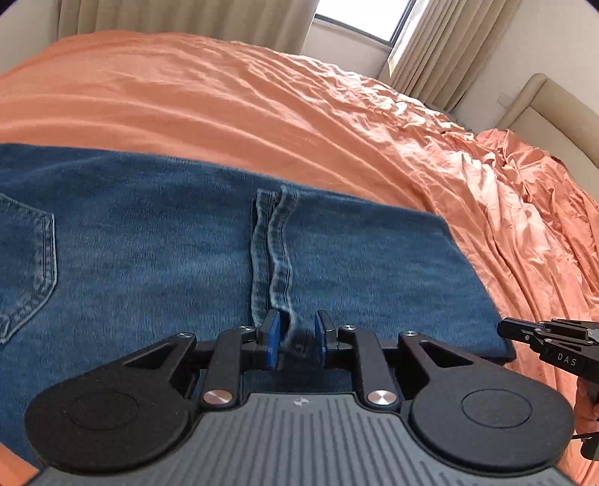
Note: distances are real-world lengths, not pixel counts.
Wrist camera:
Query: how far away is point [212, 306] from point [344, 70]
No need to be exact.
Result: 162 centimetres.
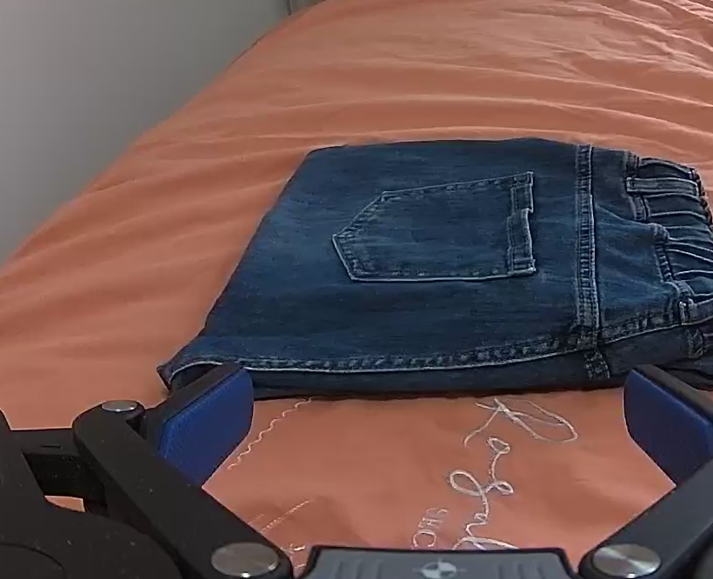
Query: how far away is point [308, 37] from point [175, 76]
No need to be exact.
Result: 62 centimetres.
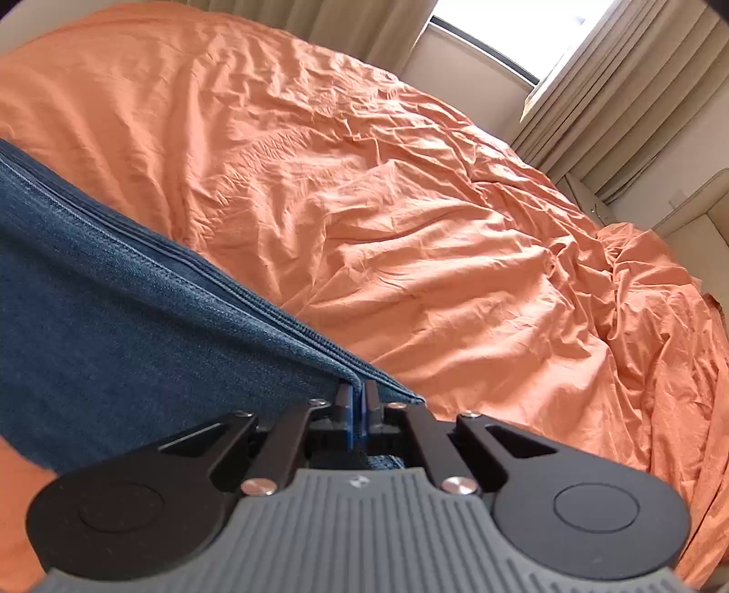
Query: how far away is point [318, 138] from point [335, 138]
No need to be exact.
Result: 3 centimetres.
